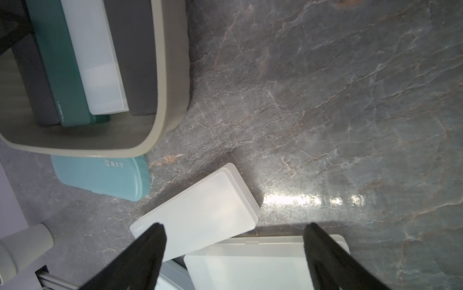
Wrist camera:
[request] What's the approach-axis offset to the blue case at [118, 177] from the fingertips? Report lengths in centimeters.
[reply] 12.6 cm or so.
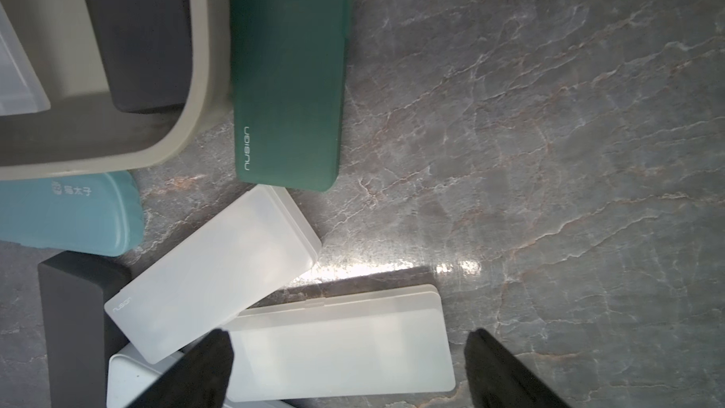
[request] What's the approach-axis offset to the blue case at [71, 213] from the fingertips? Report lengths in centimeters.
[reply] 12.9 cm or so.
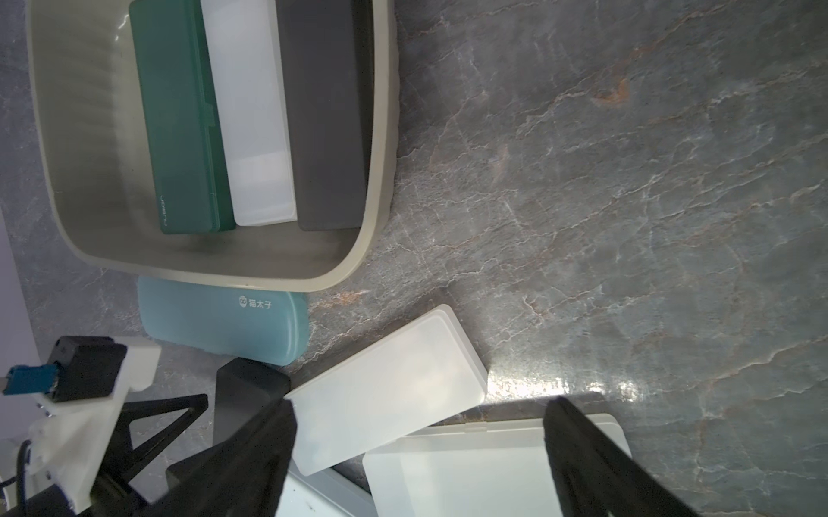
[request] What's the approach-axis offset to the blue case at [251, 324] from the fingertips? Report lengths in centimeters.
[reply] 14.9 cm or so.
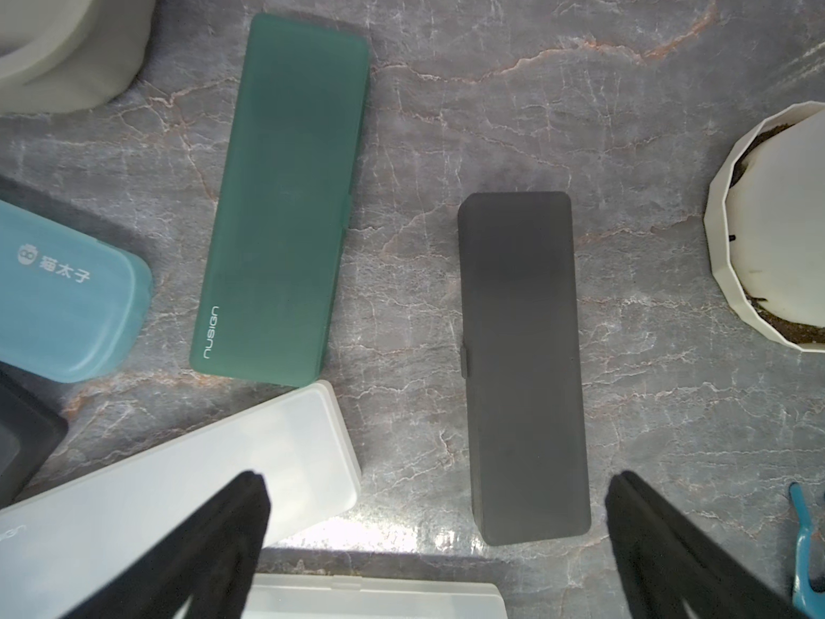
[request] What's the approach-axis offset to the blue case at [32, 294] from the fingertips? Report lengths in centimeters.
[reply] 10.8 cm or so.
